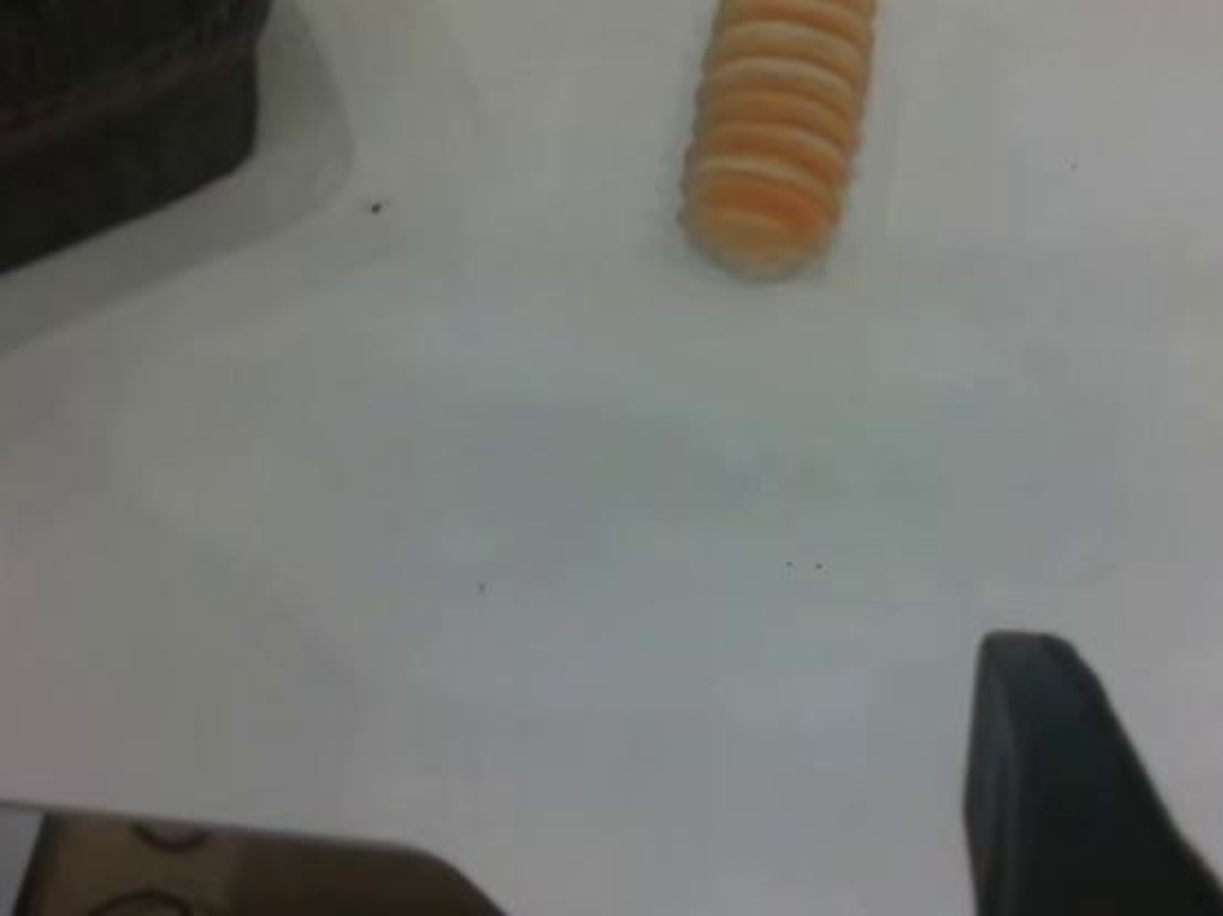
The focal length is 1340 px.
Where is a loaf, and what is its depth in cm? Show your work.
Pixel: (777, 102)
Opposite edges: (698, 94), (861, 123)
Span in the image = √((861 - 698)² + (123 - 94)²) = 166 px
True span ≈ 6.3 cm
Distance from the camera = focal length · true span / span in the image = 1340 · 6.3 / 166 = 50.9 cm
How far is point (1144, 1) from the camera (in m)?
0.547
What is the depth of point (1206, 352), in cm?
47.3
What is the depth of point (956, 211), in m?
0.511
